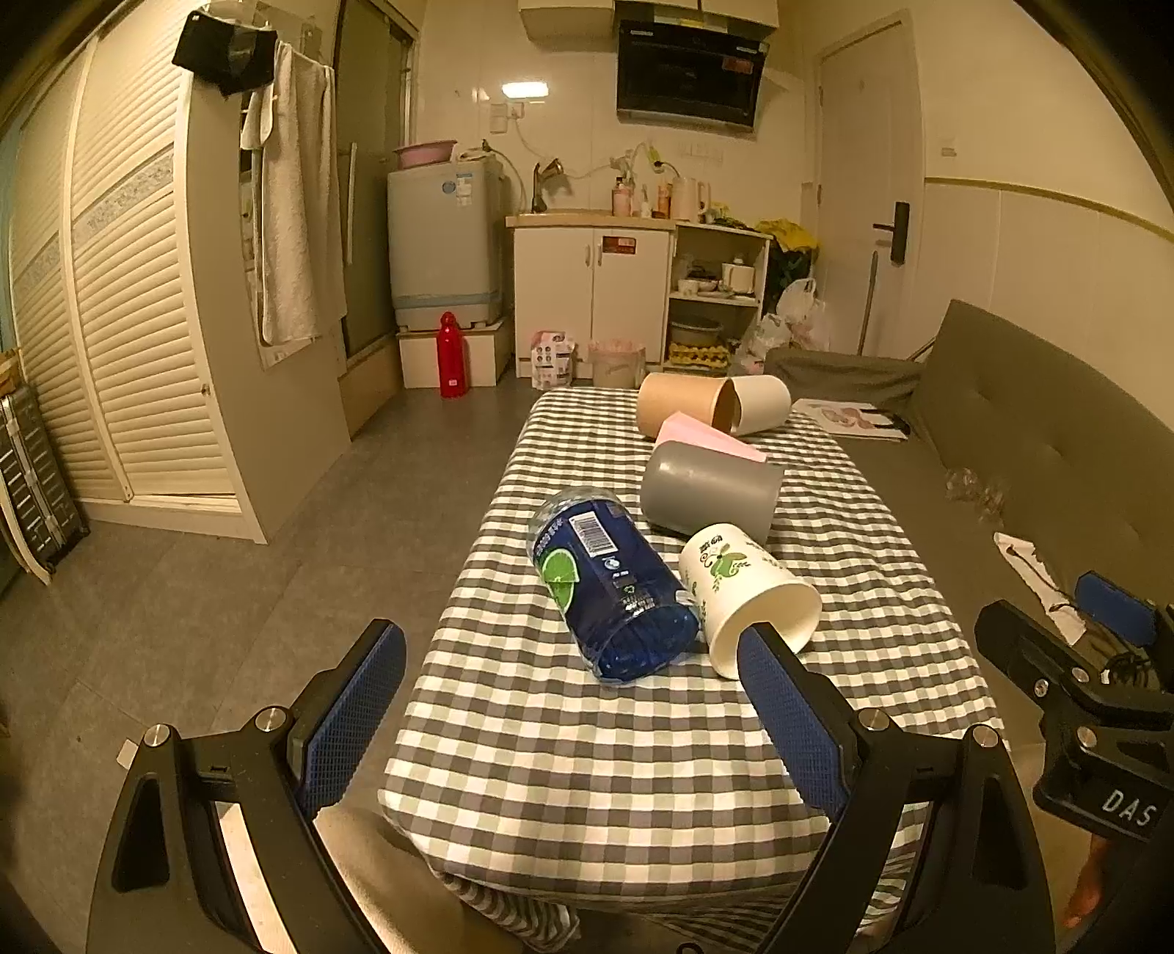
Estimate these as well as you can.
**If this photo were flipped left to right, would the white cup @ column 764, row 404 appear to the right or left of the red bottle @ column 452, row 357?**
left

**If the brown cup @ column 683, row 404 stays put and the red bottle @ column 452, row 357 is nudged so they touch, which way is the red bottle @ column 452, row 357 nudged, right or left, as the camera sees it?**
right

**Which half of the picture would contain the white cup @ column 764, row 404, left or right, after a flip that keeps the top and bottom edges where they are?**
left

